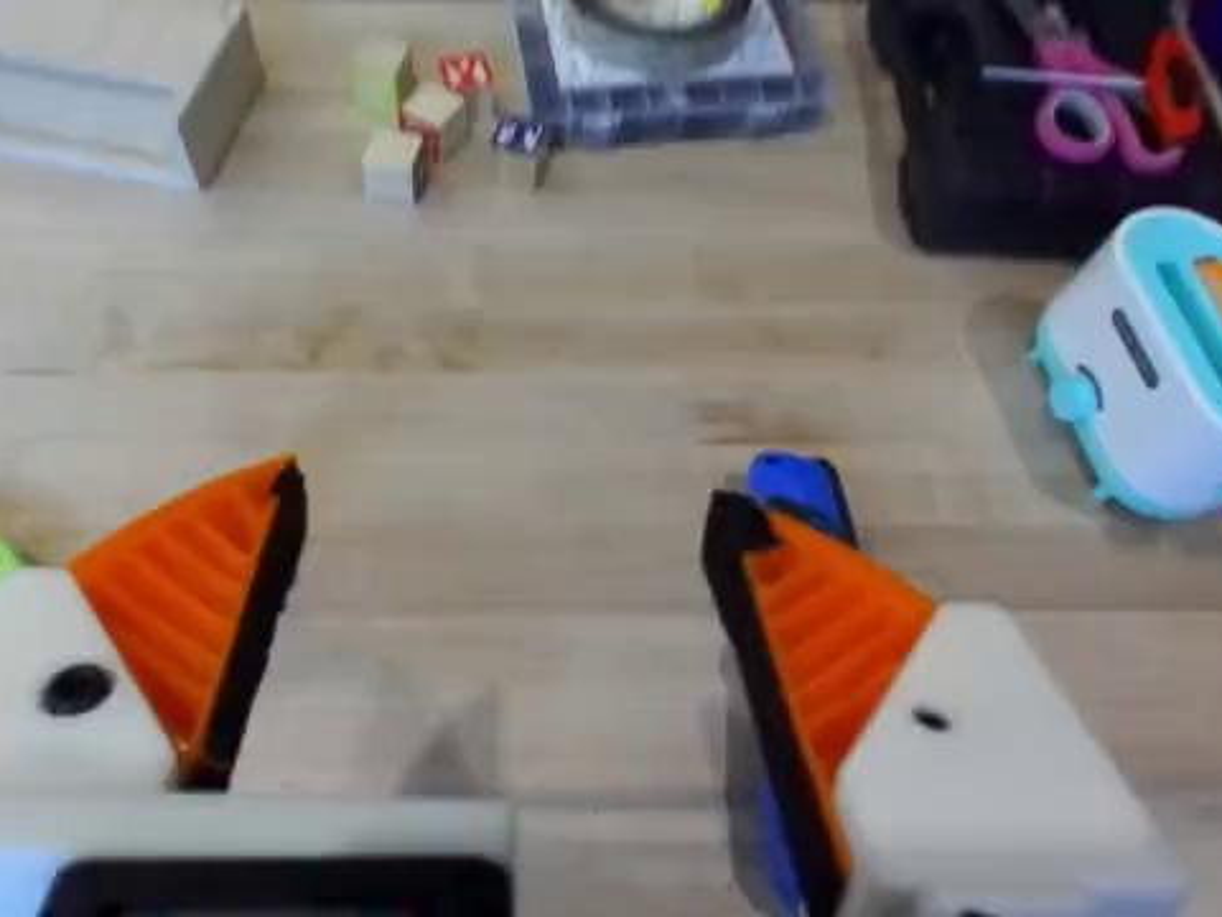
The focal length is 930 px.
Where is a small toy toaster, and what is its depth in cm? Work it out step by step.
Pixel: (1172, 357)
Edges: (1164, 207), (1164, 518)
Apparent span = 518 − 207 = 311 px
True span ≈ 14.8 cm
Distance = focal length × true span / apparent span = 930 × 14.8 / 311 = 44.3 cm
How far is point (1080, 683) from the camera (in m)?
0.433
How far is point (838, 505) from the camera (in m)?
0.436
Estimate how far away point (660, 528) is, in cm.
46.4
